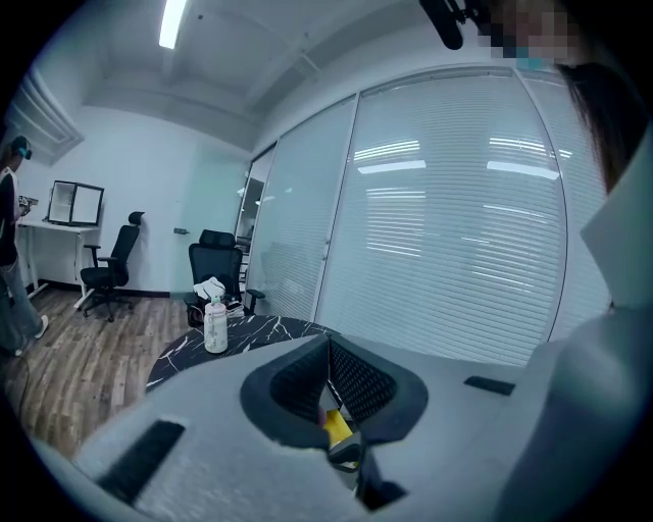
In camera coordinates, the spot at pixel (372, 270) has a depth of 70.7 cm.
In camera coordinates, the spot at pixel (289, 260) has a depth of 111.5 cm.
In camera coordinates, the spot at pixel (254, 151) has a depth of 209.3 cm.
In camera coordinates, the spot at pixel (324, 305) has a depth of 86.9 cm.
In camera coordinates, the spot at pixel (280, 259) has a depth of 119.7 cm.
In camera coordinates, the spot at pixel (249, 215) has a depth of 229.2 cm.
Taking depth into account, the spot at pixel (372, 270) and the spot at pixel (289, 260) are 64.3 cm apart.
